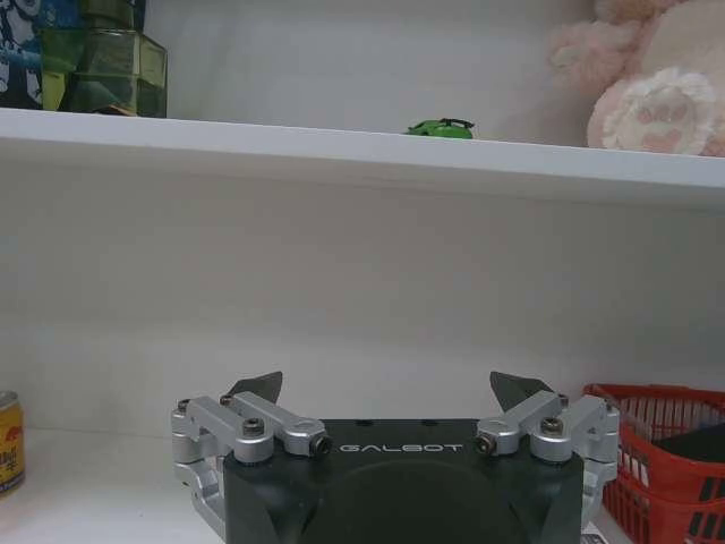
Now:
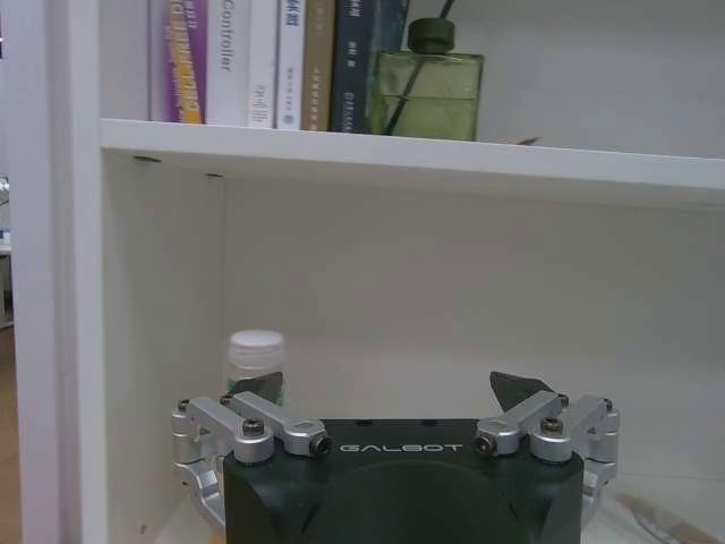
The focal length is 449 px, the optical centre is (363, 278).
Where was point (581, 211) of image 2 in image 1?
[334, 191]
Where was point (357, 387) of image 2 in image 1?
[129, 365]
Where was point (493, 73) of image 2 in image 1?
[239, 54]
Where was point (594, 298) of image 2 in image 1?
[353, 279]
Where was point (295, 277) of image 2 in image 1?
[61, 256]
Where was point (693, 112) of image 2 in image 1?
[440, 93]
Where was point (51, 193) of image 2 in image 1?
out of view
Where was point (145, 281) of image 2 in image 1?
out of view
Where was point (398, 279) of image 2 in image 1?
[160, 259]
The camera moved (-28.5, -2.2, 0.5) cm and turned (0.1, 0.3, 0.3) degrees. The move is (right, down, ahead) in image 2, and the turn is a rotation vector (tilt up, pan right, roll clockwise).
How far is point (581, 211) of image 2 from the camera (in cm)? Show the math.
In image 1: (334, 191)
Lens distortion: small
With the camera's turn undone = (334, 191) rotated by (-0.1, -0.3, -0.3) degrees = (331, 192)
Shift in x = 331 − 581 = -250 px
Pixels from centre = 331 − 363 = -32 px
Depth = (focal length × move right − pixels from centre × move ahead) / shift = (449 × (-28.5) − (-32) × 0.5) / (-250) = (-12796.5 − (-16)) / (-250) = -12780.5 / (-250) = 51.1 cm
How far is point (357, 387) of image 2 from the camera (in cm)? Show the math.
In image 1: (129, 365)
Lens distortion: small
With the camera's turn undone = (129, 365) rotated by (-0.1, -0.3, -0.3) degrees = (126, 367)
Shift in x = 126 − 357 = -231 px
Pixels from centre = 126 − 363 = -237 px
Depth = (focal length × move right − pixels from centre × move ahead) / shift = (449 × (-28.5) − (-237) × 0.5) / (-231) = (-12796.5 − (-118.5)) / (-231) = -12678 / (-231) = 54.9 cm
